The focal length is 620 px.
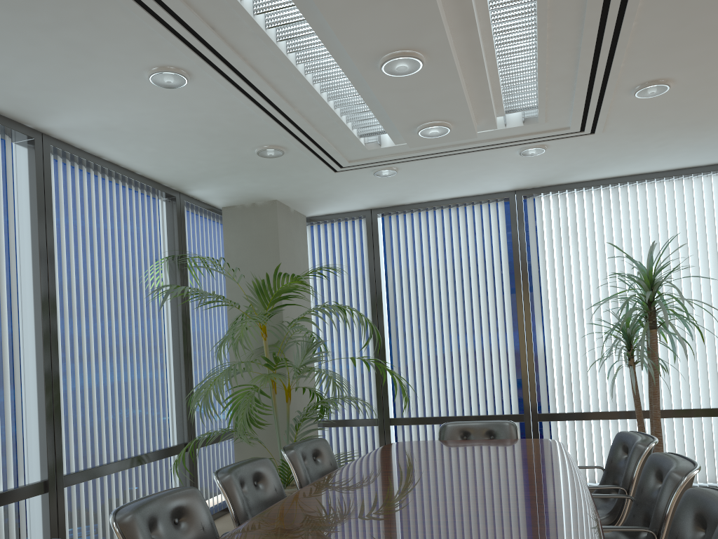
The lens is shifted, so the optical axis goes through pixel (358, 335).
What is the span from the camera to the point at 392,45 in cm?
283

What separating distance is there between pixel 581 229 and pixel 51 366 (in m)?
4.91

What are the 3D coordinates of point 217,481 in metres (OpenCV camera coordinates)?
(-0.76, 0.79, 3.33)

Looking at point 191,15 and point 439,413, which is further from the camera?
point 439,413

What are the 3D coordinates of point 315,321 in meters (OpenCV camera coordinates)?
(-0.49, -0.16, 6.94)

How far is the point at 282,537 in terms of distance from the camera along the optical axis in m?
2.43

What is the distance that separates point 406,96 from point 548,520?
2.31m

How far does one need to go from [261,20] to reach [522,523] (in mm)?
2553

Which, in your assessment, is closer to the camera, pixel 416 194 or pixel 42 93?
pixel 42 93

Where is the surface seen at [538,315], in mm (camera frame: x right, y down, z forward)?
(1824, -201, 6272)

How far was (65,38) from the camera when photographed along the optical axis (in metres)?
2.95

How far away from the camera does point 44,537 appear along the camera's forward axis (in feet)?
12.8

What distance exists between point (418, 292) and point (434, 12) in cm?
417

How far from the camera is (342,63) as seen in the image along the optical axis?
3155 millimetres

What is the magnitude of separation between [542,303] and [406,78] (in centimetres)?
367

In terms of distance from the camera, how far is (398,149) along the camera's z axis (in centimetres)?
483

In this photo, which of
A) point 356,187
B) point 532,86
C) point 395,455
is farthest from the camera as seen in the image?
point 356,187

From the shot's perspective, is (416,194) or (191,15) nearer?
(191,15)

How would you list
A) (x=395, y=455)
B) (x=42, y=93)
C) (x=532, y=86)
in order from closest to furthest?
(x=42, y=93)
(x=532, y=86)
(x=395, y=455)

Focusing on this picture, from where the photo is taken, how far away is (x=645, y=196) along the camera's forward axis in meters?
6.00

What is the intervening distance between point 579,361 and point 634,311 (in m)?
0.71

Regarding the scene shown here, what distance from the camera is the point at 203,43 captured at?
3062 mm

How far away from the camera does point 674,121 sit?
15.0ft
